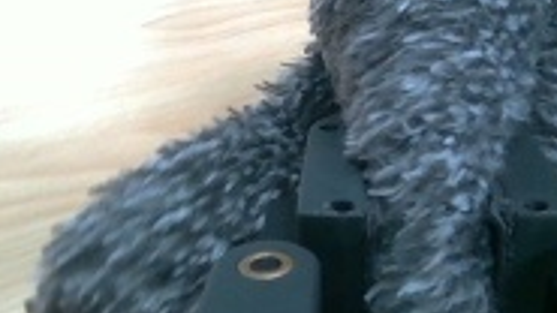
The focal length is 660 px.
> What distance separates the point at <335, 215> from the camera? (in inches)
3.3 inches.
> Find the real distance, not the image one, between the point at <212, 79> and the point at <432, 242>. (in inches)
7.9 inches.
> Tell me the distance from the viewpoint to the point at <447, 308>. (in inches)
3.1 inches.
